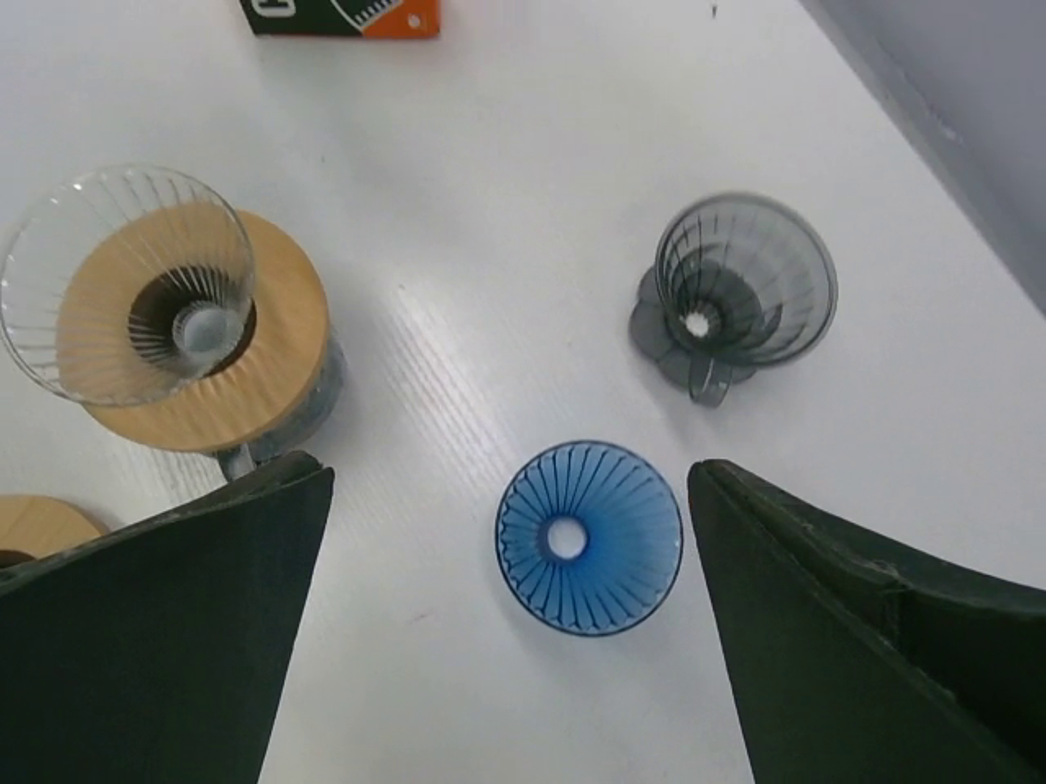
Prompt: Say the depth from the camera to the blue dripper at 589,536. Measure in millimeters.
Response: 390 millimeters

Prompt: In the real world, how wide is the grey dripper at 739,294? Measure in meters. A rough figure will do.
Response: 0.12 meters

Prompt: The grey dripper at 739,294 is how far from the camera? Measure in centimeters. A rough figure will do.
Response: 41 centimeters

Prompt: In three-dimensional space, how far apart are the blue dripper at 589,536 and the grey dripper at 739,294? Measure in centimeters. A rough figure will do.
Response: 18 centimeters

